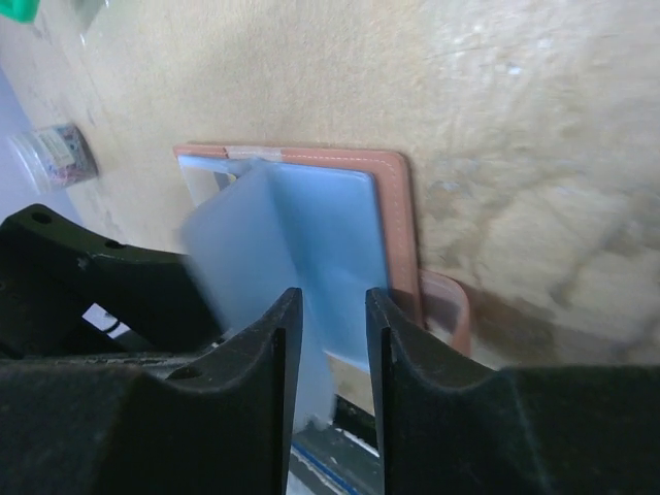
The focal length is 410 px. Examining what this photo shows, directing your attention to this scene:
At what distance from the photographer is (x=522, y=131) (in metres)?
0.093

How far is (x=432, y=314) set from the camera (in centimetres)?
14.2

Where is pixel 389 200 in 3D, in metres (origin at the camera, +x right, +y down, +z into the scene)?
(0.017, -0.017, 0.130)

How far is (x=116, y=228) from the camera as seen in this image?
1.541ft

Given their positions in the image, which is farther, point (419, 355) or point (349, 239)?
point (349, 239)

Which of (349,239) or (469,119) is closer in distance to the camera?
(469,119)

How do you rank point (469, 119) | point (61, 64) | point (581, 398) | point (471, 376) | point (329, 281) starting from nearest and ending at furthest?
point (581, 398), point (471, 376), point (469, 119), point (329, 281), point (61, 64)

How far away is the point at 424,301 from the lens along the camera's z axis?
0.465 ft

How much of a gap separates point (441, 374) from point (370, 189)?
0.236ft

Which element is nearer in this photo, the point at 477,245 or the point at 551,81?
the point at 551,81

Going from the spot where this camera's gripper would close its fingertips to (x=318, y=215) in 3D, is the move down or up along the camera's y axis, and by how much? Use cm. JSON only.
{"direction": "up", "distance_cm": 3.0}

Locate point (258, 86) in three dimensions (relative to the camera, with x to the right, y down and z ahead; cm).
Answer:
(-3.1, -6.5, 15.7)

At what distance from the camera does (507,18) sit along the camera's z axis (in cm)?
8.5

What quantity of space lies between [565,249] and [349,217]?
0.068 m

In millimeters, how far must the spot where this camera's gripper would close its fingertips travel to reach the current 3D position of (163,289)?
81

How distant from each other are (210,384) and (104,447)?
1.38 inches

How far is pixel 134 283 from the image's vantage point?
17.7 cm

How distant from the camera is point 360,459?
9.53 inches

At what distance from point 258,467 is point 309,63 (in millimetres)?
117

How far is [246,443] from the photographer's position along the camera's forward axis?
61 millimetres

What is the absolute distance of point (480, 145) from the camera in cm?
10.2

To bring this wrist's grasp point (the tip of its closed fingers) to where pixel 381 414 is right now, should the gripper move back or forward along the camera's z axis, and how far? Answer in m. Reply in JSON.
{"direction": "back", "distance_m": 0.049}

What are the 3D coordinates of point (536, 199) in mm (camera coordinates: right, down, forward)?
(49, -13, 98)

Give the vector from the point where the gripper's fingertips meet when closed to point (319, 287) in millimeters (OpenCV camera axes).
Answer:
(-6, -1, 24)

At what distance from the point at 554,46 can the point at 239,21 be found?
0.369 ft

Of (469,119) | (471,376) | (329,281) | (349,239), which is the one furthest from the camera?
(329,281)

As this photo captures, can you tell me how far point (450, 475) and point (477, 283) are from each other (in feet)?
0.254
